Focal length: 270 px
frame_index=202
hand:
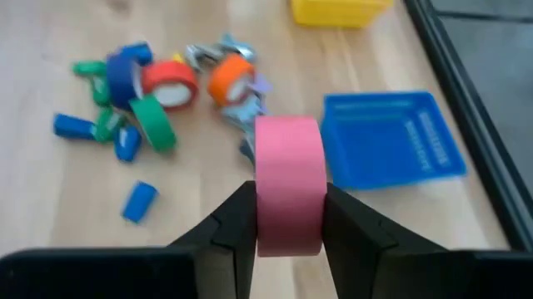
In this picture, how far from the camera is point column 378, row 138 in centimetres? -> Looks like 36.9 centimeters.
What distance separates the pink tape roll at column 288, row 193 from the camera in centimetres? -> The camera is 9.4 centimeters from the pink tape roll at column 288, row 193.
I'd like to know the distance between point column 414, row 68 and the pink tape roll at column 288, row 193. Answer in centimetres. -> My estimate is 44.8 centimeters.
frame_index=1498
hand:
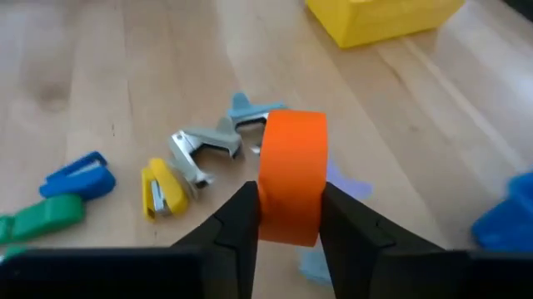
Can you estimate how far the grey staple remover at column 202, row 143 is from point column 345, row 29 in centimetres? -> That's roughly 16.4 centimeters.
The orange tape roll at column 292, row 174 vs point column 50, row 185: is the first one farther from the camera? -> No.
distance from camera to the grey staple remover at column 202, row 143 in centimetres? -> That's 18.8 centimeters.
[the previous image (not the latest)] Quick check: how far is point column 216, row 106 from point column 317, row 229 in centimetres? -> Estimated: 27.7 centimeters.
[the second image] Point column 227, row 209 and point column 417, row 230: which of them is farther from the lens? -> Point column 417, row 230, it's more distant.
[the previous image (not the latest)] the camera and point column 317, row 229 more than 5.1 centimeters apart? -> Yes.
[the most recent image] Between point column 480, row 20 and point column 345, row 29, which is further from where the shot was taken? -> Point column 480, row 20 is further away.
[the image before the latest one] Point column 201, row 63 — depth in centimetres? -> Depth: 37.1 centimeters.
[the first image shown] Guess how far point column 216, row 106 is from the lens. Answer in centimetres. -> I'd estimate 34.8 centimeters.
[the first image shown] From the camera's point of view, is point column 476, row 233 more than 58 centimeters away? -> No.
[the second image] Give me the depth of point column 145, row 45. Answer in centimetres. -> I'd say 26.5 centimeters.
